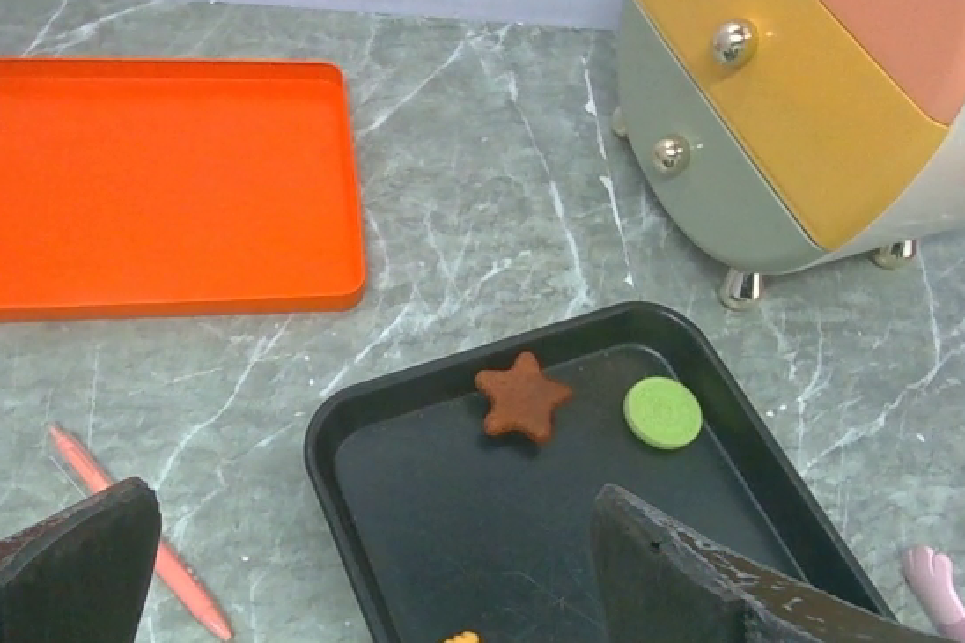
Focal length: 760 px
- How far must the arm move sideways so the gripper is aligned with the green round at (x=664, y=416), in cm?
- right by 15.2 centimeters
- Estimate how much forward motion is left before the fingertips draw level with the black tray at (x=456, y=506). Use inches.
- 5.1 inches
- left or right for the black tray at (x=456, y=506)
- right
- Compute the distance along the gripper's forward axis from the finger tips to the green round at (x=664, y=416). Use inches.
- 7.3 inches
